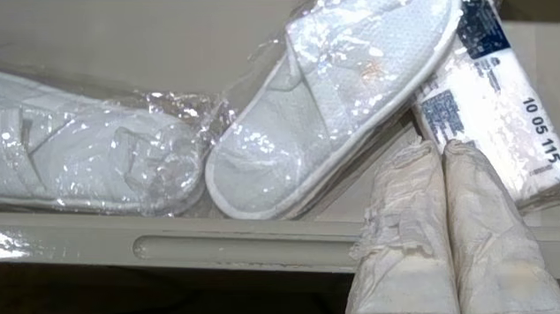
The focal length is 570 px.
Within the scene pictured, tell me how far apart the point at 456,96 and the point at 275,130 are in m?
0.146

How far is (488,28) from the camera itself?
0.445 meters

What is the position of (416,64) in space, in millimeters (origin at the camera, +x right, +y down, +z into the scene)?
(105, -71, 432)

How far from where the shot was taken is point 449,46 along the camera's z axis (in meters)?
0.433

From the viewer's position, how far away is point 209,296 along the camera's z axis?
866mm

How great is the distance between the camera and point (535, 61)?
475mm

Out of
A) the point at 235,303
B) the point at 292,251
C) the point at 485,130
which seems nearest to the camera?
the point at 292,251

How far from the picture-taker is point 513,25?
487 millimetres

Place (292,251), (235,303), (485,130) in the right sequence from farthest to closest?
1. (235,303)
2. (485,130)
3. (292,251)

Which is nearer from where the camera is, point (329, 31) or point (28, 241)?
point (28, 241)

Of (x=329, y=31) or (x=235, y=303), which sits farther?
(x=235, y=303)

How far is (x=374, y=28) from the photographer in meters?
0.438

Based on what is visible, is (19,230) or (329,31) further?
(329,31)

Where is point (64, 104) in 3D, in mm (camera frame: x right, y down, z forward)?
(-172, -42, 515)

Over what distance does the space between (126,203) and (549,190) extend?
333 mm

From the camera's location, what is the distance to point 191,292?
2.866 feet

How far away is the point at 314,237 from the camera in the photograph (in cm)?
30.0

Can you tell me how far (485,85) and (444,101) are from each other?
3.5cm

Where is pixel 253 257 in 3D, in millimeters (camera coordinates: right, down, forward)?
(-12, 53, 306)

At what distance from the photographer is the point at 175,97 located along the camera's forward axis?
20.72 inches

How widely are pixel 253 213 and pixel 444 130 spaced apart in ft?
0.540

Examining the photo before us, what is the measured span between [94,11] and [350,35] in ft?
0.846

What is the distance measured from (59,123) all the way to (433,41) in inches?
12.13
